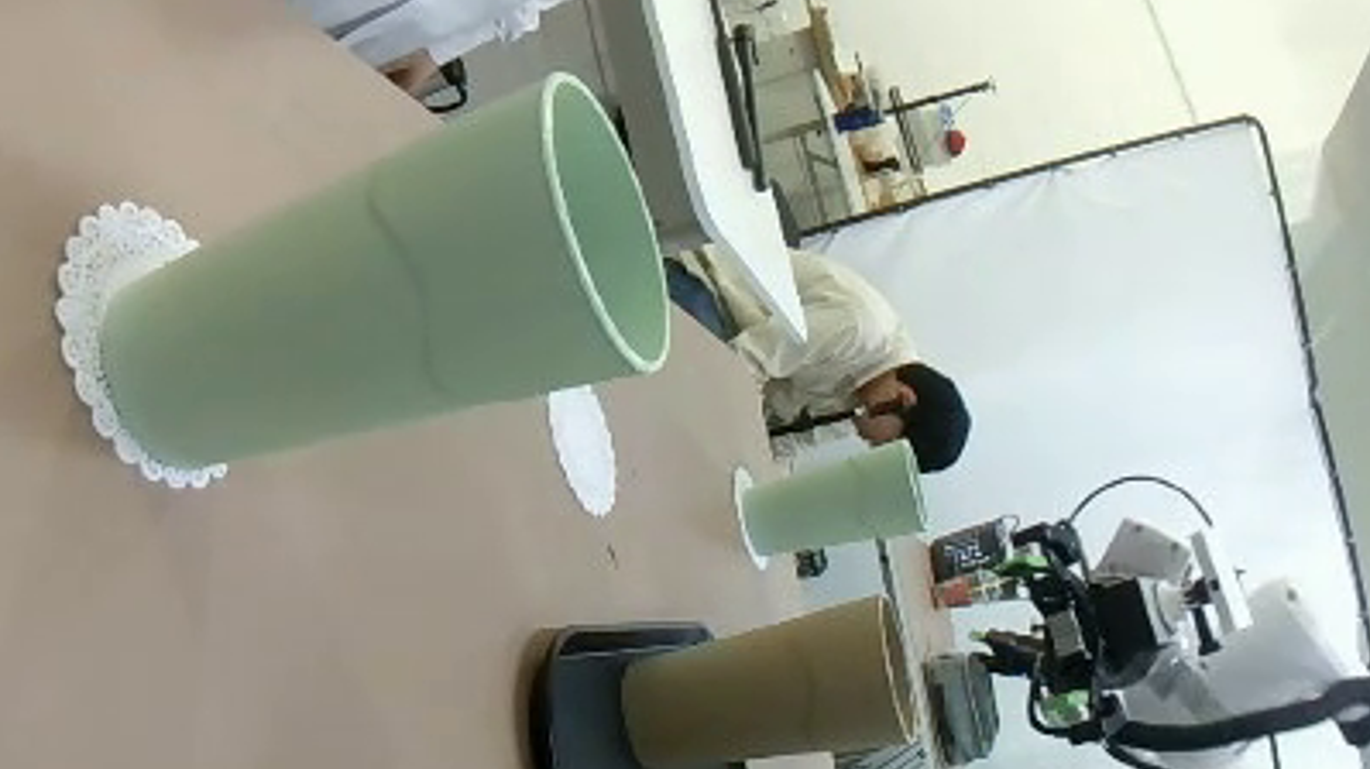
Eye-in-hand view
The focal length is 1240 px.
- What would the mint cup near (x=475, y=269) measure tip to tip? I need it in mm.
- Best guess, 171 mm.
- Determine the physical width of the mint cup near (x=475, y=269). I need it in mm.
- That'd be about 69 mm.
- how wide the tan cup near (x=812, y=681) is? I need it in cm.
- It measures about 6.9 cm.
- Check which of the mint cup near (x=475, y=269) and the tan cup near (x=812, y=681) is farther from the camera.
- It's the tan cup.
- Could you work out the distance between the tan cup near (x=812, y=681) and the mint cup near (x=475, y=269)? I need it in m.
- It's about 0.408 m.
